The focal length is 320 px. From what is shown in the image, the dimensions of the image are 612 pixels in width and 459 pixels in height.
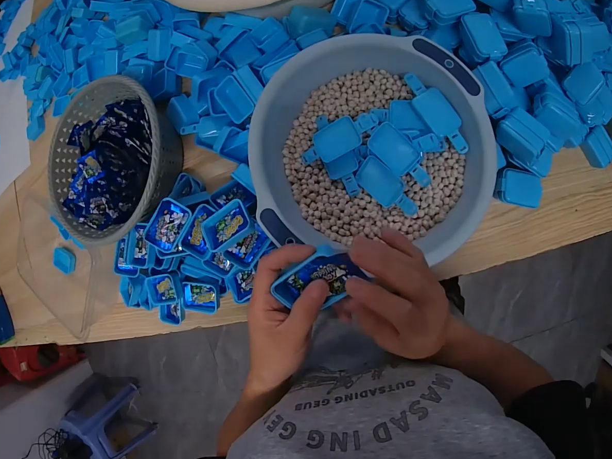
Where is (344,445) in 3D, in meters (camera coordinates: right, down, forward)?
(0.031, 0.153, 0.187)

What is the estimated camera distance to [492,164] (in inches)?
11.05

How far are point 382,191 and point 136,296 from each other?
0.401m

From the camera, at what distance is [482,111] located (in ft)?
0.915

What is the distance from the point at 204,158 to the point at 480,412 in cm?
44.1

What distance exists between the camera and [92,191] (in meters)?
0.403

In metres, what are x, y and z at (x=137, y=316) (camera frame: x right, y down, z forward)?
(-0.287, 0.146, 0.474)

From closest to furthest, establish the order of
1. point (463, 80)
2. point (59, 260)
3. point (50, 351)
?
1. point (463, 80)
2. point (59, 260)
3. point (50, 351)

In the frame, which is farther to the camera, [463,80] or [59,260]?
[59,260]

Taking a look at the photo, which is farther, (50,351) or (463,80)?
(50,351)

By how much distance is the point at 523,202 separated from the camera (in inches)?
12.50

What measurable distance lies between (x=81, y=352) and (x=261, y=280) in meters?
2.190

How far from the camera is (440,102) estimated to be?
314 mm

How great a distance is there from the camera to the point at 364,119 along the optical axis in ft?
1.107

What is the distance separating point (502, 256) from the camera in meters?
0.362

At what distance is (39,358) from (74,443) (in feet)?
1.865

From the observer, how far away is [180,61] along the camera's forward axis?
1.255 feet

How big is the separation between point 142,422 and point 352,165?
207.0cm

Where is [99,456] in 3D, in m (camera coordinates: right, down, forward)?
(-1.033, 1.134, 1.034)

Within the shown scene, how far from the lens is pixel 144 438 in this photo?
145.2cm

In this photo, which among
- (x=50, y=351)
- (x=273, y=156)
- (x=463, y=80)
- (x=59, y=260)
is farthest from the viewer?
(x=50, y=351)

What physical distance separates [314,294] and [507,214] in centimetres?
30.6
